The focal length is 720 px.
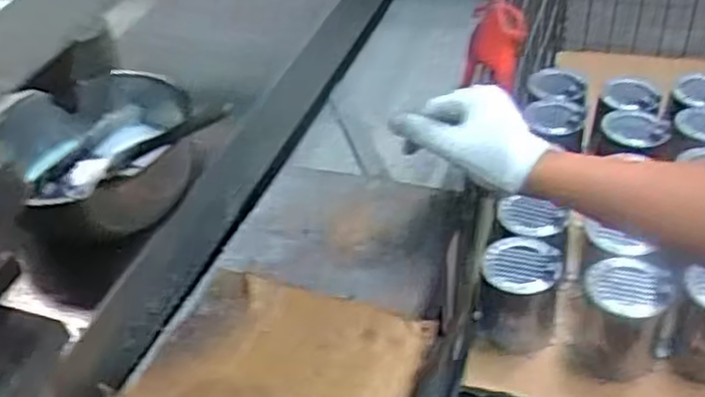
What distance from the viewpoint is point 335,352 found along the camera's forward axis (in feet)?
1.86

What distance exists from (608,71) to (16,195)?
1.28m

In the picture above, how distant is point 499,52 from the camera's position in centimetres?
66.1

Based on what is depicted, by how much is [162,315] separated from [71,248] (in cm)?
10.5

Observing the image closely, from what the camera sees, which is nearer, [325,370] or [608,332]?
[325,370]

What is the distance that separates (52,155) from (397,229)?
0.33 m

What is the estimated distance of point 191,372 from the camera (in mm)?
574

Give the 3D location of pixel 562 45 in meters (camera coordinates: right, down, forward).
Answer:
(0.407, -0.296, 1.396)

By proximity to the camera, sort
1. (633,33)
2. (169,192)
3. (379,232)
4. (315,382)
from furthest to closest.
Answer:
(633,33), (379,232), (169,192), (315,382)

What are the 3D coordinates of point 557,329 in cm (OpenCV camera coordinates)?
(24.3, 15.5, 85.4)

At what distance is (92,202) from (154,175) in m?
0.05

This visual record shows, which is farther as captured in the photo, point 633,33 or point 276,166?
point 633,33

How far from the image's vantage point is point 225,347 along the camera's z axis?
58.8cm

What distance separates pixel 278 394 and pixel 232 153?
31.5 centimetres

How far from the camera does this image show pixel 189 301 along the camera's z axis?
642 millimetres

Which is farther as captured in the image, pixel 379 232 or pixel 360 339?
pixel 379 232

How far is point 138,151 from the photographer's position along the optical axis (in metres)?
0.63

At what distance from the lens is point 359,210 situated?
2.281 ft

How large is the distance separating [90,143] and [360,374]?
34.1cm

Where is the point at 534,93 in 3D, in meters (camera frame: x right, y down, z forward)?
(0.258, -0.148, 1.022)

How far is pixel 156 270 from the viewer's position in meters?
0.65

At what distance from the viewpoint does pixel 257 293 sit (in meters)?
0.63

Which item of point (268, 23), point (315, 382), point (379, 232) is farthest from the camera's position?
point (268, 23)
